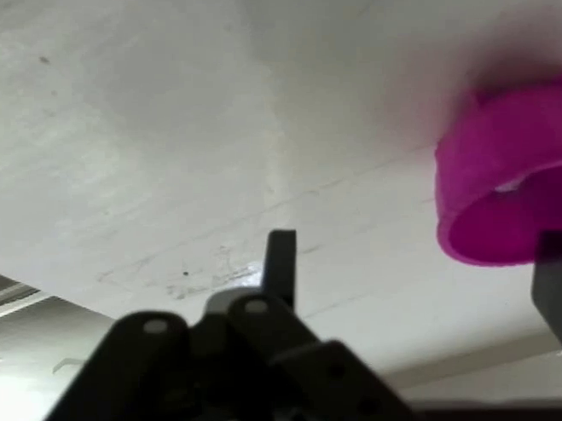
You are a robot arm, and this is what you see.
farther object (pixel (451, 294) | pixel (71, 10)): Pixel (451, 294).
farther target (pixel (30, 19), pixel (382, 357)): Pixel (382, 357).
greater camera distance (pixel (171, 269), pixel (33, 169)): Pixel (171, 269).
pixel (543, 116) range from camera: 15.1 cm.
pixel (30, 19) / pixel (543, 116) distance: 12.0 cm.
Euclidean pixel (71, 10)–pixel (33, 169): 6.2 cm.
